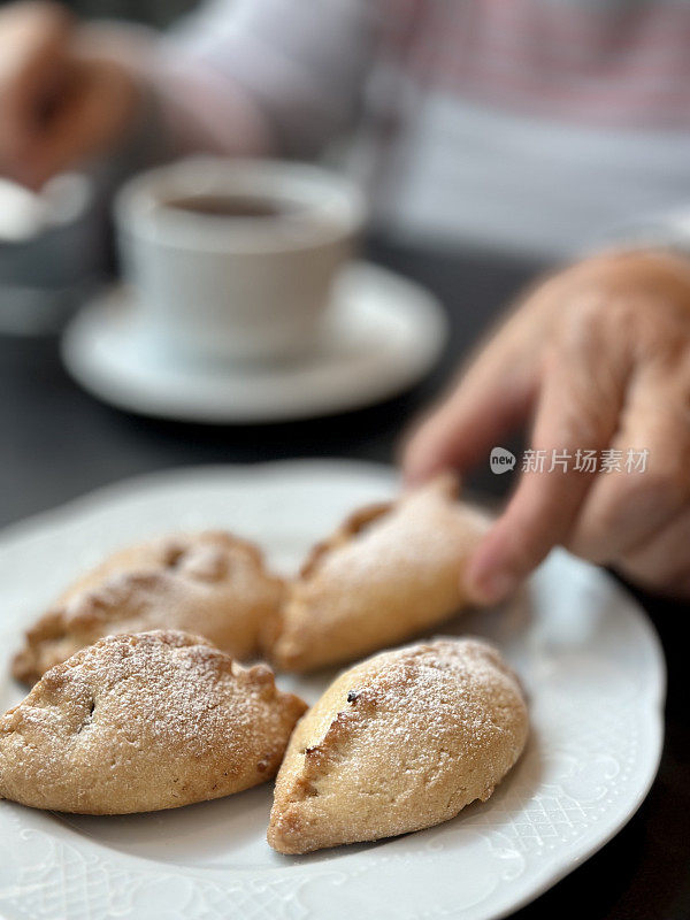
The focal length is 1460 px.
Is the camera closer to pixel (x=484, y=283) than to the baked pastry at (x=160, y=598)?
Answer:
No.
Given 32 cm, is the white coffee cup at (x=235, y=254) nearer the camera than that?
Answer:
No.
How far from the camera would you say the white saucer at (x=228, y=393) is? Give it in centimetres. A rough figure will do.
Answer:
Roughly 56 cm from the viewpoint.
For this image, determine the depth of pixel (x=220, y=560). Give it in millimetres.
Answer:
About 418 mm from the camera.
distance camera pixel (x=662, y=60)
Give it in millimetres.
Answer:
727 mm from the camera.
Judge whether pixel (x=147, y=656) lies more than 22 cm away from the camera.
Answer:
Yes.
